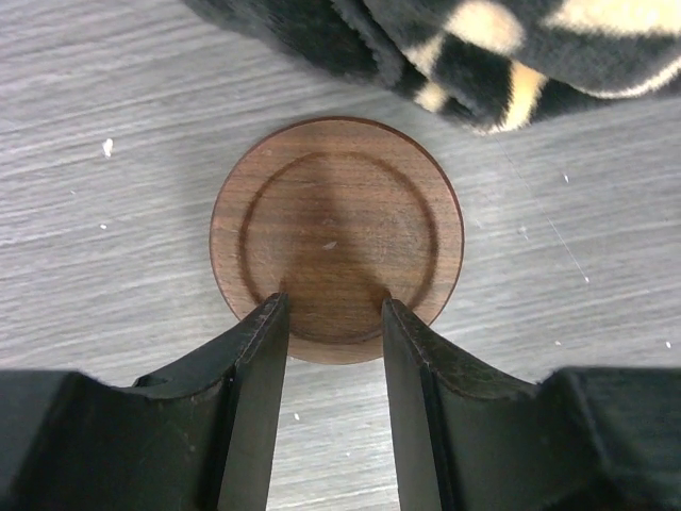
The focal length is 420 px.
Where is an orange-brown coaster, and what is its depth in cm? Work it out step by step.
Position in the image: (336, 213)
Edges: (231, 308), (440, 169)
Size in the image = sqrt((440 - 231)**2 + (308 - 169)**2) = 251 px
Real size ~ 8.8 cm
Distance from the camera = focal length * real size / size in the image = 420 * 8.8 / 251 = 14.7 cm
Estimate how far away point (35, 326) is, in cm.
15.9
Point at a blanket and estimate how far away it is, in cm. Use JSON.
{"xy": [495, 66], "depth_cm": 11.5}
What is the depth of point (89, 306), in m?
0.157
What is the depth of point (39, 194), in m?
0.146
